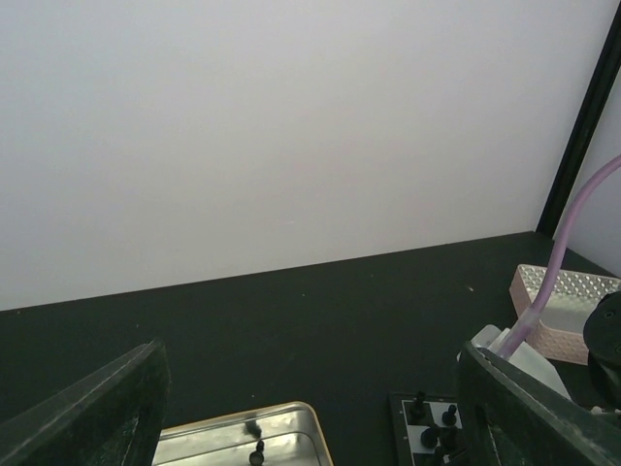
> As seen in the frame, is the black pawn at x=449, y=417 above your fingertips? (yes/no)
No.
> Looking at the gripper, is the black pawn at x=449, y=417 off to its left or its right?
From what I can see, right.
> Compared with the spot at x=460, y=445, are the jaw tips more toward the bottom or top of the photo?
The jaw tips are closer to the top edge than the spot at x=460, y=445.
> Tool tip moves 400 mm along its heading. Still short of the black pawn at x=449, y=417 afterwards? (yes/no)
no
